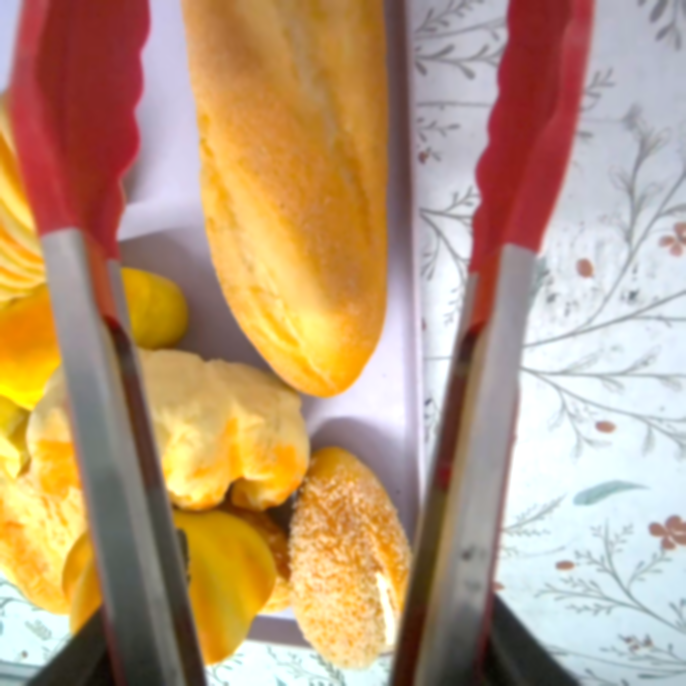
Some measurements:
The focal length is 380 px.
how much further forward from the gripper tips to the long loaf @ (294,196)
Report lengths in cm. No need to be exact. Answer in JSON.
{"result_cm": 7}
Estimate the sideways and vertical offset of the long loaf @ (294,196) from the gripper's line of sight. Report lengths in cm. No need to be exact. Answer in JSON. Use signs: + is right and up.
{"right_cm": 0, "up_cm": 7}
